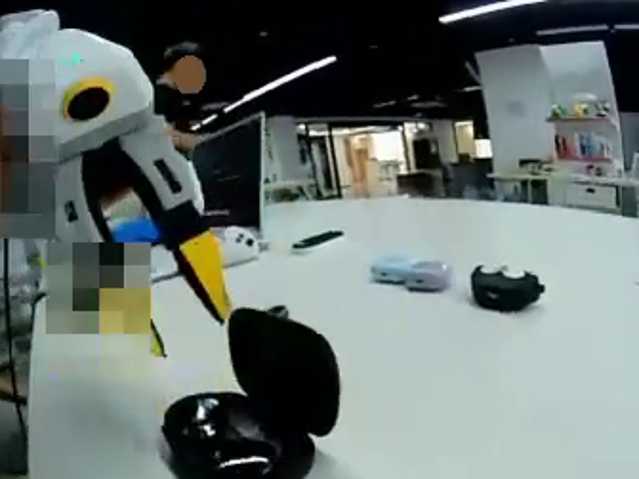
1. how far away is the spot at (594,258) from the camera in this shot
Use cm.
Around 48.2 centimeters
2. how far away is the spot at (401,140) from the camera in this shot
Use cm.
Around 565.8 centimeters
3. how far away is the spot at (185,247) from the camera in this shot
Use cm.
Around 20.8 centimeters
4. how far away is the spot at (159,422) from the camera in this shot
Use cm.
Around 22.3 centimeters
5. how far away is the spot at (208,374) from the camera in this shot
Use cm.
Around 28.4 centimeters
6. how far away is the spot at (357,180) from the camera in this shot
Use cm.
Around 570.1 centimeters
